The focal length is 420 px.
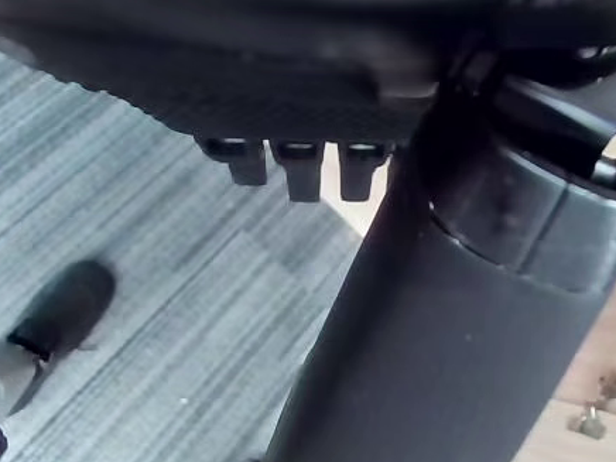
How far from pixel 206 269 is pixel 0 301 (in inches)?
8.79

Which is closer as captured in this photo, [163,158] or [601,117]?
[601,117]

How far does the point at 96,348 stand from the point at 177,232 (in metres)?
0.169

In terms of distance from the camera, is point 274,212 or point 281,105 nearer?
point 281,105

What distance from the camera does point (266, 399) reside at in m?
0.581

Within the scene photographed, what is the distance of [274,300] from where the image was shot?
1.992 feet

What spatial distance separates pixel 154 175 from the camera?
1.958 feet

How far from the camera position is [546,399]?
0.052 m

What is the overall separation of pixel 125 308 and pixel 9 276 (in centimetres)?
12.5

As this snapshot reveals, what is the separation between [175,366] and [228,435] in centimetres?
11.5

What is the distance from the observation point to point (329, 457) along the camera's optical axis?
60 millimetres

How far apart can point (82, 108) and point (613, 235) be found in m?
0.647

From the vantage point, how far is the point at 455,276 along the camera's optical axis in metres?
0.048

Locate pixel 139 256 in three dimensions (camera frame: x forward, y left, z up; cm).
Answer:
(57.5, 21.3, -3.4)

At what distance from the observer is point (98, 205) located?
1.883 feet

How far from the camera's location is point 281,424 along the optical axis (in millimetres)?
73

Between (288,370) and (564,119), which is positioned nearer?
(564,119)

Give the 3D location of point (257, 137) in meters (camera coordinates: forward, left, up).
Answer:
(0.095, 0.011, 0.020)

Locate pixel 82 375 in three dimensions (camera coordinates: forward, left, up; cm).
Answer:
(53.7, 26.6, -17.4)

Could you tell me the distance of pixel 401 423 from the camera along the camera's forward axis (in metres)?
0.053

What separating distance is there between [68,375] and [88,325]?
0.063m
